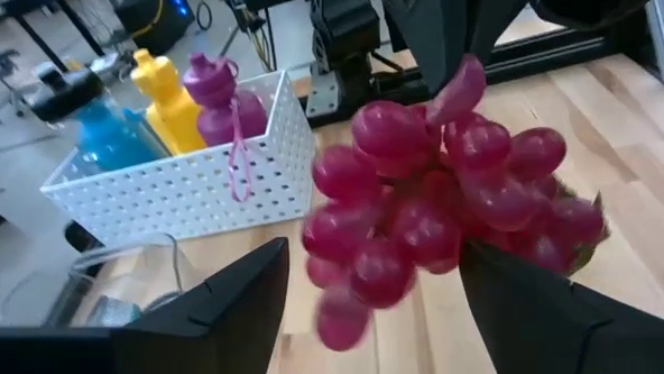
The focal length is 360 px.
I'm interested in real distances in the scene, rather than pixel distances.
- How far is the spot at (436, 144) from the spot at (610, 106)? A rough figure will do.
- 43 cm
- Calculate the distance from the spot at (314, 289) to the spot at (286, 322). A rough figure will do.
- 4 cm
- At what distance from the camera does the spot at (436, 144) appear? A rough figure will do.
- 11 cm
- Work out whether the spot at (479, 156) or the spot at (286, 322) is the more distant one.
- the spot at (286, 322)
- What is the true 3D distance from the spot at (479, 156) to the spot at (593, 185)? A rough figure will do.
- 33 cm
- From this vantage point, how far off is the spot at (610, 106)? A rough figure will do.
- 41 cm
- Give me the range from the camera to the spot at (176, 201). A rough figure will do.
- 42 cm
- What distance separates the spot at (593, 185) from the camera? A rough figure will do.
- 34 cm
